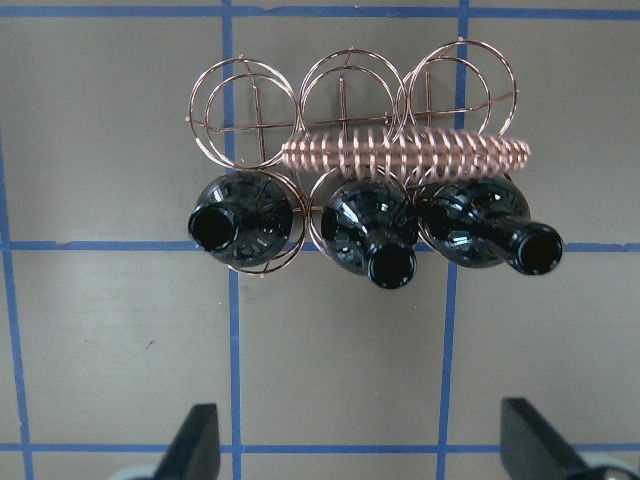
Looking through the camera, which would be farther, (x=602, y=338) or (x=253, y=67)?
(x=602, y=338)

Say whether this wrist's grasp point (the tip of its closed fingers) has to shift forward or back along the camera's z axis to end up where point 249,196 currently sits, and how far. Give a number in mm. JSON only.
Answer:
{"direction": "forward", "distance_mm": 163}

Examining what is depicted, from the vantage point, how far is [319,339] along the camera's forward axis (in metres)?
0.516

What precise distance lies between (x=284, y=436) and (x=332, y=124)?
1.168ft

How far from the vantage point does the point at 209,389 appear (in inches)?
20.64

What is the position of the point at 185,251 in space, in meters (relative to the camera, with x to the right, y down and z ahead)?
(-0.152, 0.016, 0.500)

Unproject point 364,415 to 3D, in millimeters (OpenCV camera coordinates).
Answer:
(44, 205, 531)

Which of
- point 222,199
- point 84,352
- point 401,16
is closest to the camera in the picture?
point 222,199

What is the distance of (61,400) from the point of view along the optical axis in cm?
52.4

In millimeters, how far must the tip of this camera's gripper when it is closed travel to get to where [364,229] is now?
150

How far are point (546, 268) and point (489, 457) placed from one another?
391 mm

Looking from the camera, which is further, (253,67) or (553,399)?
(553,399)

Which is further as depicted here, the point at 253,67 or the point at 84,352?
the point at 84,352

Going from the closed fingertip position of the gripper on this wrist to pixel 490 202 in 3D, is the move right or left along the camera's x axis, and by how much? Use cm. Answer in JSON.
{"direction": "right", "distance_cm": 10.2}

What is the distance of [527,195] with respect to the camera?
0.495 metres

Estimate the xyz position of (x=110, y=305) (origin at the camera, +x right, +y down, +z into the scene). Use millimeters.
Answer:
(-237, 75, 508)

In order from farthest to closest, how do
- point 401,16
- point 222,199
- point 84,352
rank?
point 84,352, point 401,16, point 222,199

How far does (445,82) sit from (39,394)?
56.5 centimetres

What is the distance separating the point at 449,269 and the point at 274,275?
19.1cm

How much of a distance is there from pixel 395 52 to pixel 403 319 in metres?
0.284

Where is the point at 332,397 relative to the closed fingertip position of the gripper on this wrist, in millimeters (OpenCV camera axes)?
(-3, 123, 367)

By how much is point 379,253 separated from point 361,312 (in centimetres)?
28.0

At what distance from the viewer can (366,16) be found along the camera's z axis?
18.35 inches

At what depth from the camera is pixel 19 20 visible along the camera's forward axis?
461mm

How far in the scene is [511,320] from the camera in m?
0.515

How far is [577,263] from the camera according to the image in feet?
1.661

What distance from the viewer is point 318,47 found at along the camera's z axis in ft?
1.539
